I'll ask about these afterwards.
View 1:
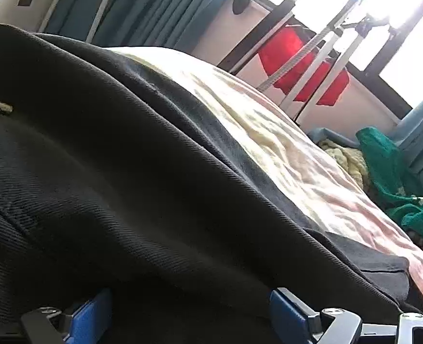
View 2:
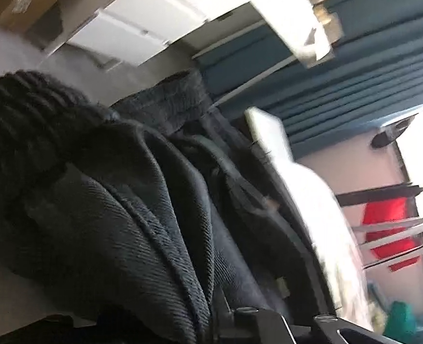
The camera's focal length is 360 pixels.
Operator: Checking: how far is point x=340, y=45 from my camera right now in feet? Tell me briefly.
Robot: About 5.9 ft.
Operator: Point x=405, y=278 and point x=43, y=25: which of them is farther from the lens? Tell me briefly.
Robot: Point x=405, y=278, it's more distant.
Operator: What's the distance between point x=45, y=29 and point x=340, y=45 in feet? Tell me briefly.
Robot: Approximately 4.8 ft.
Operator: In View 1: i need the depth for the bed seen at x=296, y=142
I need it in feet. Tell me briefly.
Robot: 2.0 ft, roughly.
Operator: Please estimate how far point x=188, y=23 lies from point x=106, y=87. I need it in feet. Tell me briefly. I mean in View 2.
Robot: About 1.3 ft apart.
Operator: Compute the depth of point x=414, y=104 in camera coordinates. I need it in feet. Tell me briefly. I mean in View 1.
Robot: That's 5.5 ft.
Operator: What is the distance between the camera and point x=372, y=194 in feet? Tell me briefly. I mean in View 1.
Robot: Looks like 4.8 ft.
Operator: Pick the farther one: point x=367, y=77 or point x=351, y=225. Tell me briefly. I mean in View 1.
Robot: The more distant is point x=367, y=77.
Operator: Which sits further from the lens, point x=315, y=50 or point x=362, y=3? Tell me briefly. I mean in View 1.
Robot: I'd go with point x=315, y=50.
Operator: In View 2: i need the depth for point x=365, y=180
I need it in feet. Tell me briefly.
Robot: Roughly 6.0 ft from the viewpoint.
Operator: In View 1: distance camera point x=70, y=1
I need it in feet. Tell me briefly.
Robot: Looks like 5.5 ft.
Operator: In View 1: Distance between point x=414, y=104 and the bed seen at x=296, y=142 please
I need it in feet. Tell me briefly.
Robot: Roughly 4.8 ft in a straight line.
